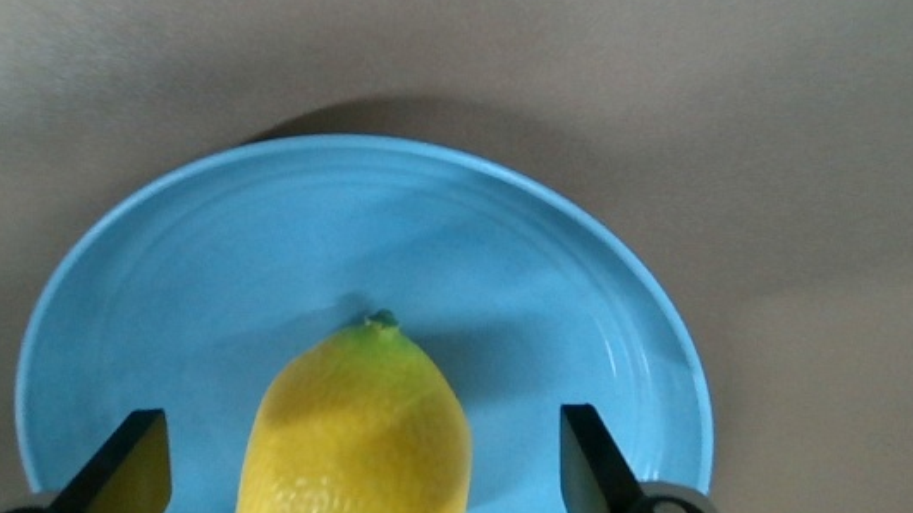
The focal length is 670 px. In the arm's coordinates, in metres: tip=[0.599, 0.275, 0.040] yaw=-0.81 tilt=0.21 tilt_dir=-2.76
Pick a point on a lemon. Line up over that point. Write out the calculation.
Lemon: at (358, 455)
Where the gripper would land: (366, 415)
Error right in the picture ≈ -0.001 m
Error up in the picture ≈ -0.005 m
Picture right, in the arm's axes = (cos(yaw), sin(yaw)) = (cos(-0.81), sin(-0.81)) = (0.689, -0.724)
Picture up, in the arm's axes = (-sin(yaw), cos(yaw)) = (0.724, 0.689)
Move = error right × picture right + error up × picture up = -0.001 × (0.689, -0.724) + (-0.005) × (0.724, 0.689) = (-0.004, -0.003) m
Goal = tip + move = (0.599, 0.275) + (-0.004, -0.003) = (0.595, 0.272) m
Distance to move = √((-0.004)² + (-0.003)²) = 0.005 m
Lined up before the move (within 0.02 m)? 0.005 < 0.02, so yes
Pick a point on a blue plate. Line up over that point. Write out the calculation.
Blue plate: at (258, 248)
Where the gripper would land: (366, 415)
Error right in the picture ≈ -0.036 m
Error up in the picture ≈ 0.026 m
Picture right, in the arm's axes = (cos(yaw), sin(yaw)) = (cos(-0.81), sin(-0.81)) = (0.689, -0.724)
Picture up, in the arm's axes = (-sin(yaw), cos(yaw)) = (0.724, 0.689)
Move = error right × picture right + error up × picture up = -0.036 × (0.689, -0.724) + 0.026 × (0.724, 0.689) = (-0.006, 0.044) m
Goal = tip + move = (0.599, 0.275) + (-0.006, 0.044) = (0.593, 0.319) m
Distance to move = √((-0.006)² + 0.044²) = 0.044 m
Lined up before the move (within 0.02 m)? 0.044 ≥ 0.02, so no
